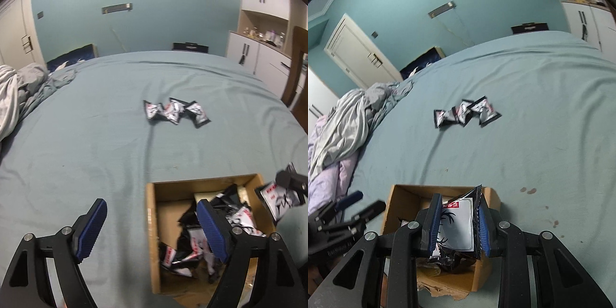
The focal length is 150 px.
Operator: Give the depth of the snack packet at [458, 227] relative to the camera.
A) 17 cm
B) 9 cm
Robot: B) 9 cm
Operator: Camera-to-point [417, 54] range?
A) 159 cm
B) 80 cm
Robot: A) 159 cm
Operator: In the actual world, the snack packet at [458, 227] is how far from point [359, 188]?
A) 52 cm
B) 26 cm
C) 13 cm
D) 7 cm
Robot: A) 52 cm
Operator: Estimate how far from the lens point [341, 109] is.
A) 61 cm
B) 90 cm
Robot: A) 61 cm
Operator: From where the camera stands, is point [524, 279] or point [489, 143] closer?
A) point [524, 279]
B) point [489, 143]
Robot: A) point [524, 279]
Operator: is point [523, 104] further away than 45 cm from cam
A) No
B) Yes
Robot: A) No
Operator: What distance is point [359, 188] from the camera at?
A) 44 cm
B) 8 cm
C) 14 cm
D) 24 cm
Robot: A) 44 cm
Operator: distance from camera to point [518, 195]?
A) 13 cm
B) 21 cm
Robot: B) 21 cm
